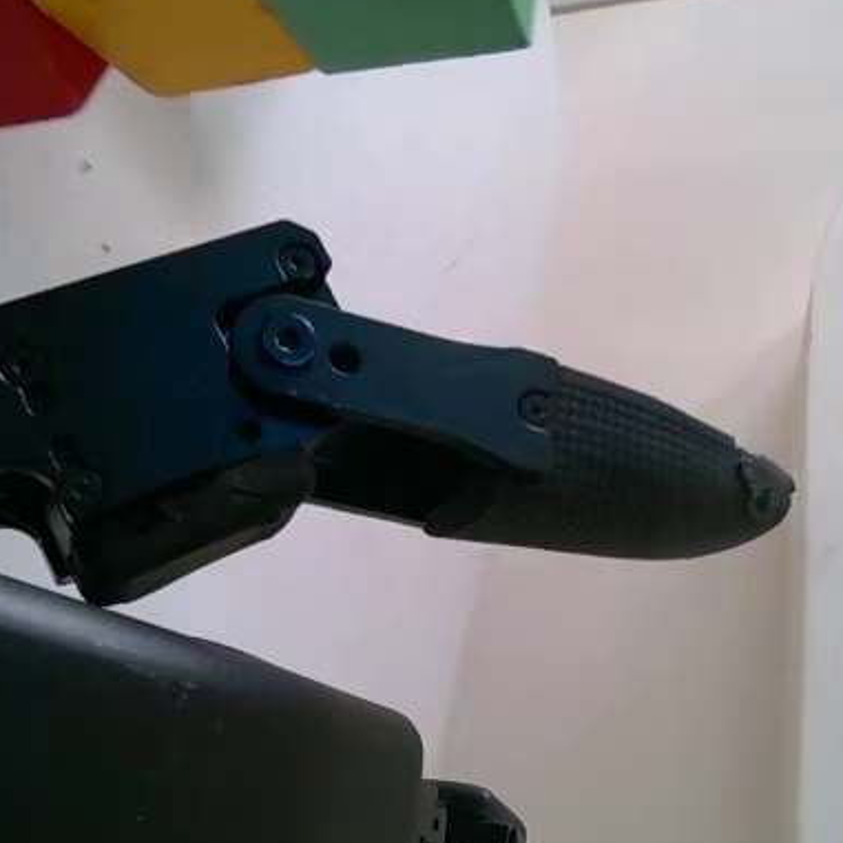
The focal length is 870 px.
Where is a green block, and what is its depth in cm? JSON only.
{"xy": [355, 18], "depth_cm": 18.0}
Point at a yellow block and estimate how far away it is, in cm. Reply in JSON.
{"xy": [182, 34], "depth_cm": 19.0}
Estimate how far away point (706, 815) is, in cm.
73.0
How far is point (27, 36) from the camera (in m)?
0.18
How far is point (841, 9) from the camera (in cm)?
111.1
